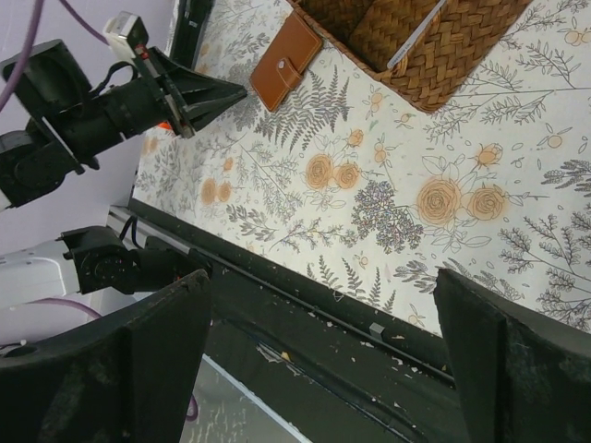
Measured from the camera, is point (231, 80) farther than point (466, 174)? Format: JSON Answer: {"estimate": true}
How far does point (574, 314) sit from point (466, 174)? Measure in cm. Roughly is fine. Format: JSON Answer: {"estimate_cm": 13}
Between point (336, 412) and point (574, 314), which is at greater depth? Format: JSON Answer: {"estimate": "point (336, 412)"}
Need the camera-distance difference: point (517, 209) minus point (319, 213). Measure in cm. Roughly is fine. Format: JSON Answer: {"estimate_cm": -14}
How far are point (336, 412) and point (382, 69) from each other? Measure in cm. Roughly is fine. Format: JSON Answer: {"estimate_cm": 34}
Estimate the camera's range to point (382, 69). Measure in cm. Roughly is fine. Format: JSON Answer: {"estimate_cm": 39}
